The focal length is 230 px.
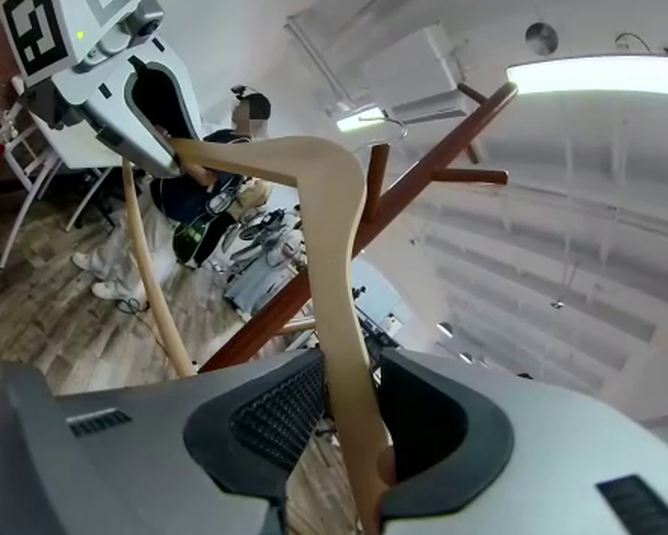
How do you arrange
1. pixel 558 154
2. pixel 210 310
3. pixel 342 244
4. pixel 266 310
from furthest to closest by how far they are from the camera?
pixel 210 310
pixel 558 154
pixel 266 310
pixel 342 244

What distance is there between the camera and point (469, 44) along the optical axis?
1120mm

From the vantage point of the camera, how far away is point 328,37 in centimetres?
194.2

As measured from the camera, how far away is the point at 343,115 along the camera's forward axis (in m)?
2.628

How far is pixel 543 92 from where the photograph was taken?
800 millimetres

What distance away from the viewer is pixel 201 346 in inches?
71.20

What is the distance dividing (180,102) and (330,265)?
7.35 inches

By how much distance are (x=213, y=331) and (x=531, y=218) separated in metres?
4.018

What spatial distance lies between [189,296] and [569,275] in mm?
4884

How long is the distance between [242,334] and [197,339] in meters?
1.989

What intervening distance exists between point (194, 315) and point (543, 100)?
12.011ft

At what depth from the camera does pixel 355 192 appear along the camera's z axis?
11.9cm

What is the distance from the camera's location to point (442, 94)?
4.316ft

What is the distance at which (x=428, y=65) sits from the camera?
1160 millimetres

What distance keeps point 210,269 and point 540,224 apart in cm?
460.2

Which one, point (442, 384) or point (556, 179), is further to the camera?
point (556, 179)

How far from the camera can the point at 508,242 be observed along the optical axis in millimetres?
3024

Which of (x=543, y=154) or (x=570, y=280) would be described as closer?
(x=543, y=154)

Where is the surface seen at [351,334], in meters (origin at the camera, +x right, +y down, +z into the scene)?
(0.008, 0.032, 0.108)

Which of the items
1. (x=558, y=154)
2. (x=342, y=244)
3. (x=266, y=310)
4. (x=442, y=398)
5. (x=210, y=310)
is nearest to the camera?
(x=442, y=398)

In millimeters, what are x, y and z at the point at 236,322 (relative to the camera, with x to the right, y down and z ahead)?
(-1145, 661, 2629)

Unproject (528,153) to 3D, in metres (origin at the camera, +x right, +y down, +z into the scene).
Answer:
(1.976, -1.118, 1.654)
